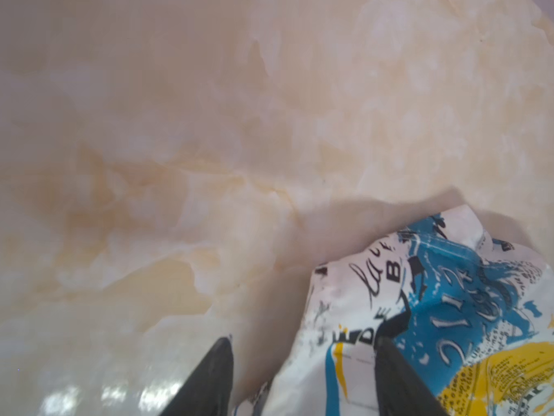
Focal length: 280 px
Does the TCP fall short of the garment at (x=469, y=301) after 0.02 m along its heading?
A: Yes B: No
A
Where does the garment sit laterally compared with the fingertips?
A: left 0.09 m B: right 0.09 m
B
